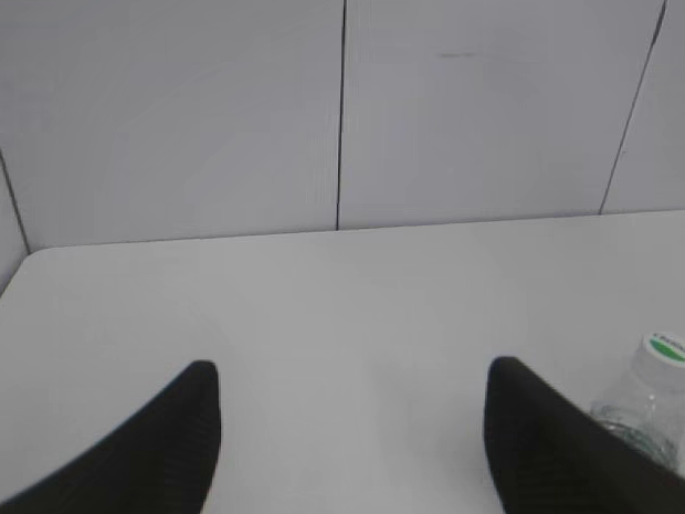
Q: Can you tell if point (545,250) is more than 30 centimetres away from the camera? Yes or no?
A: Yes
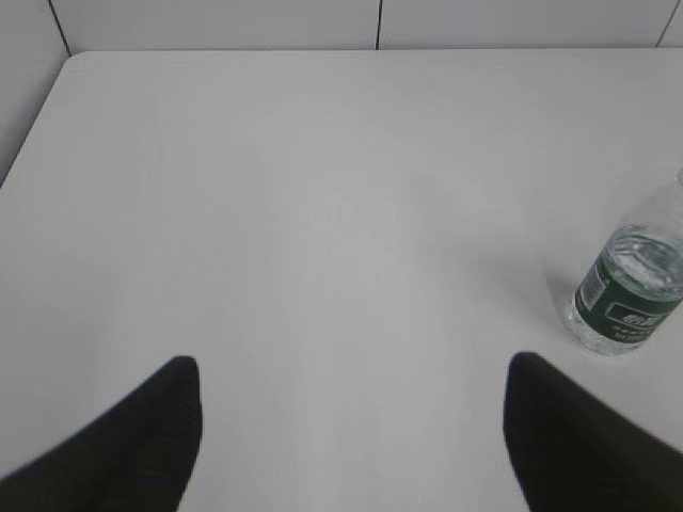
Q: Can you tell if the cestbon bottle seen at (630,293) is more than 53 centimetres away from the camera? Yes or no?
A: No
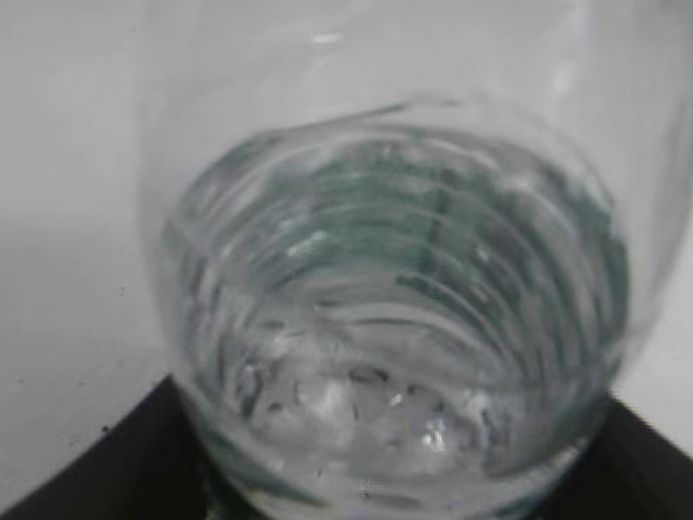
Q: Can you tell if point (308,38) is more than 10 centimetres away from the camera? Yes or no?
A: Yes
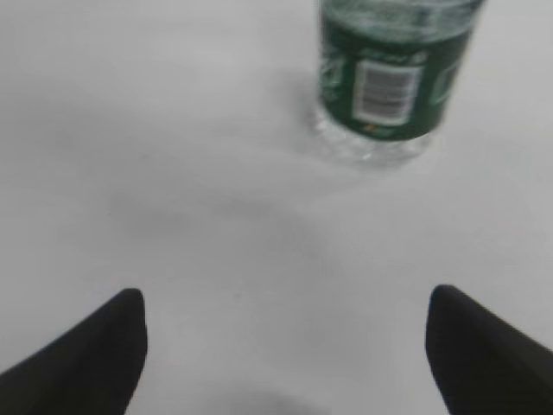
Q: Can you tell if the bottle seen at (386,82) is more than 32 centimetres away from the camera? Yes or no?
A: No
